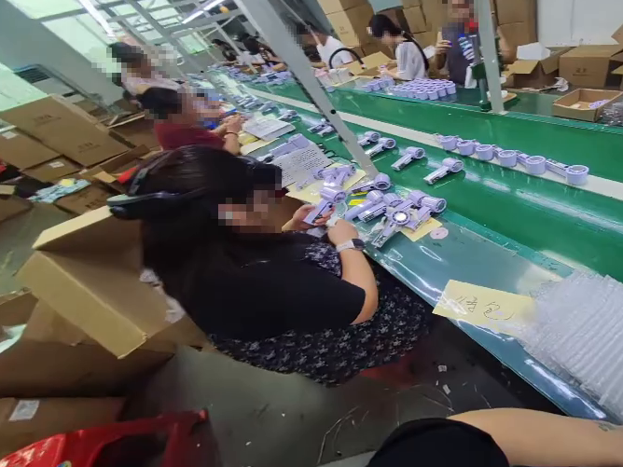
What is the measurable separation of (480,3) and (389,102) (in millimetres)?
1384

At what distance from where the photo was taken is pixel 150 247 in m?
0.695

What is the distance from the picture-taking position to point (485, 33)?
835mm

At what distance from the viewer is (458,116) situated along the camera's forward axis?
4.434ft

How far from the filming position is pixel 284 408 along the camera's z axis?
1.512 meters

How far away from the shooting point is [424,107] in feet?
5.704

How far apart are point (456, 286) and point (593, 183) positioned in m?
0.583

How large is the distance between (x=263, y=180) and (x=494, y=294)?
0.609 metres

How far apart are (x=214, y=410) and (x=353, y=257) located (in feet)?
4.498

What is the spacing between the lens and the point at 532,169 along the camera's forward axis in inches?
29.69

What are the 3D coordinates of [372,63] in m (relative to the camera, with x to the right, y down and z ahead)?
(0.492, -2.130, 2.594)

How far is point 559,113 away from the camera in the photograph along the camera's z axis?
0.884 meters

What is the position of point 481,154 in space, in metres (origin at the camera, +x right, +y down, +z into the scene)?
(0.568, -0.370, 0.891)

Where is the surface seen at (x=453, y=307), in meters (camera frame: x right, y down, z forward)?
(0.297, 0.226, 0.615)

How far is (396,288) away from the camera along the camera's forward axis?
2.974 feet

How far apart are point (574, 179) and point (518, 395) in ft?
3.531

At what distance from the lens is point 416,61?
192.0 centimetres

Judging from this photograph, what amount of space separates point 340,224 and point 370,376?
91.0cm
